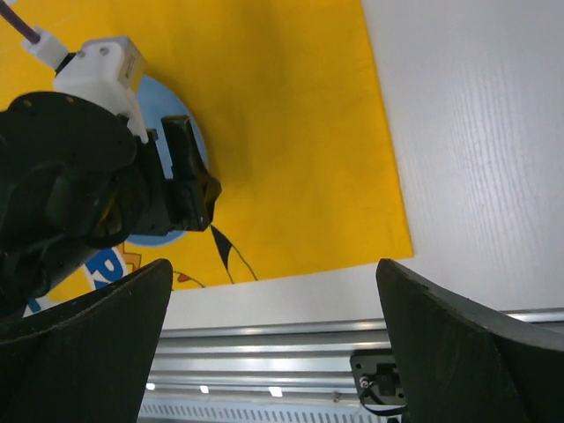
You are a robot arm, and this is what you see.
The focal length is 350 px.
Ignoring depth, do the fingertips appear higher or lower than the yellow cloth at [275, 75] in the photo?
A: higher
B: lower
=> B
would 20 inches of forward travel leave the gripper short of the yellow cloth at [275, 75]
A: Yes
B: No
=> B
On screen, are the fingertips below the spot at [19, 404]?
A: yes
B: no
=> B
